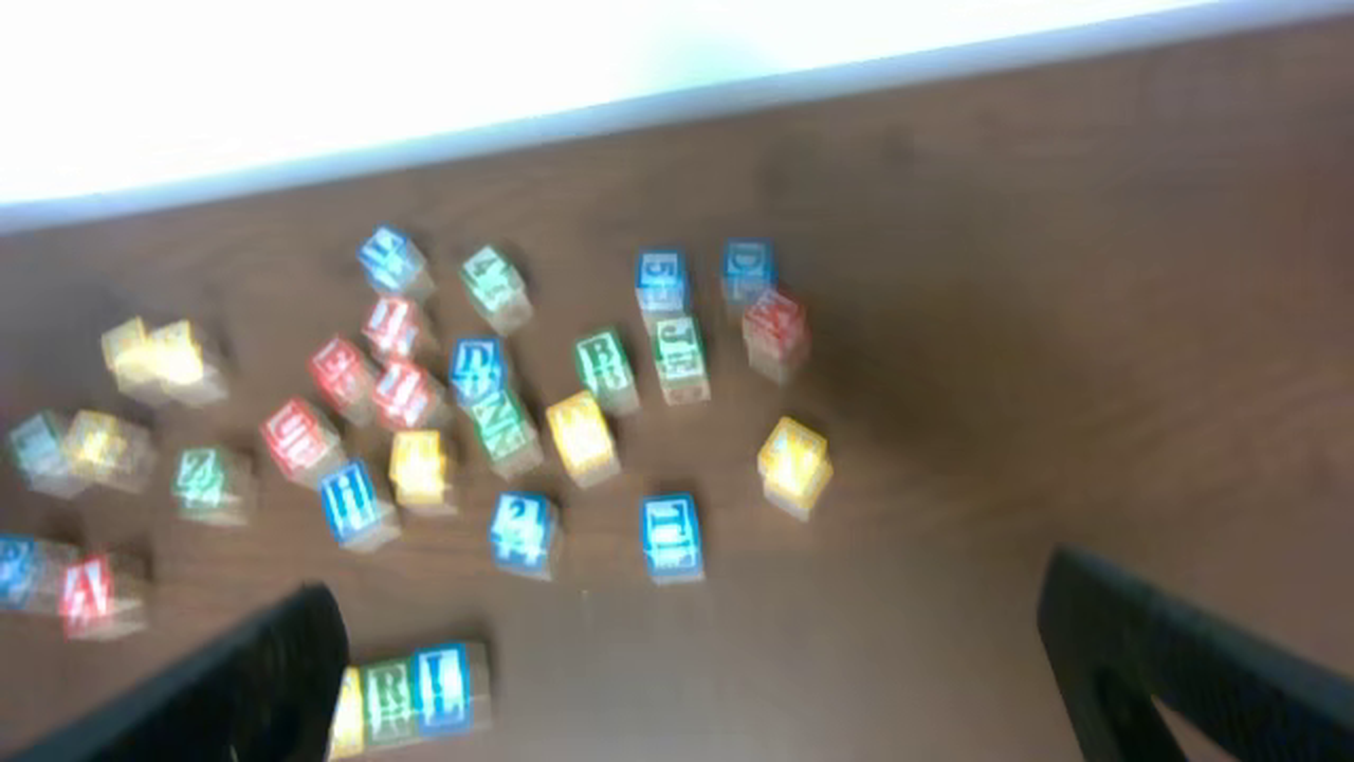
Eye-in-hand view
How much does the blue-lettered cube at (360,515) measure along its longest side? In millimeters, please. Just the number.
55
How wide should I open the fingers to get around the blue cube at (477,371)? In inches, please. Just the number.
1.4
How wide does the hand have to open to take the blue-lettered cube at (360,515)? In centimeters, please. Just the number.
3.2
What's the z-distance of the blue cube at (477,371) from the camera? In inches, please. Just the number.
17.0
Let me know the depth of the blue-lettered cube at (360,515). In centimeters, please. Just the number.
41.5
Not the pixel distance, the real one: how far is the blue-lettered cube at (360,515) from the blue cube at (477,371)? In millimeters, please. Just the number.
111
